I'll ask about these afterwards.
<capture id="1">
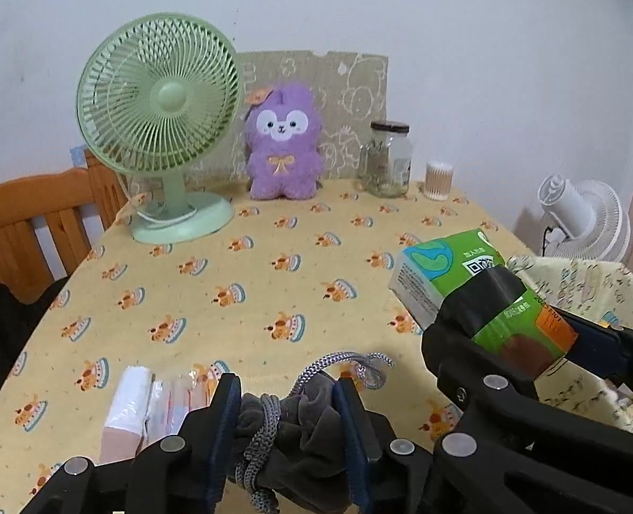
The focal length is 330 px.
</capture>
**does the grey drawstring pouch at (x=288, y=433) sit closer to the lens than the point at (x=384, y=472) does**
Nope

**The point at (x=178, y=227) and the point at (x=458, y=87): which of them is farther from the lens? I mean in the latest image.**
The point at (x=458, y=87)

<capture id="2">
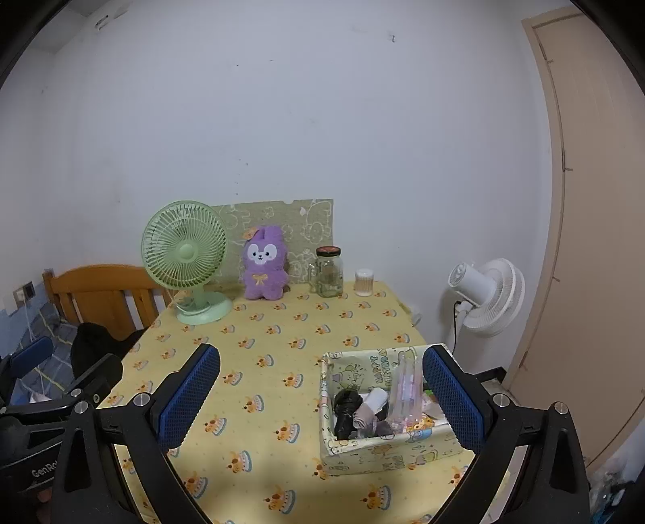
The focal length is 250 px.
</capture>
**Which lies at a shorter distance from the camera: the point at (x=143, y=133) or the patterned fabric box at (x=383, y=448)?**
The patterned fabric box at (x=383, y=448)

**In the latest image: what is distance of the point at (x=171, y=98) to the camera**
0.561 m

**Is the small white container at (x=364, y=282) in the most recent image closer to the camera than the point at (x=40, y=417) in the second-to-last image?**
Nope

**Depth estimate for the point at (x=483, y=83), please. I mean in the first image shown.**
0.610 m

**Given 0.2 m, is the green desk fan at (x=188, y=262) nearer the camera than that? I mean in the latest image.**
Nope

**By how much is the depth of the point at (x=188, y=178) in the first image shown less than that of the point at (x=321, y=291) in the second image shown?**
0.104 m

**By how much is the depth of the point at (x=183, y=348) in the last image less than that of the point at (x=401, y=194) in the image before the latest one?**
0.119 m

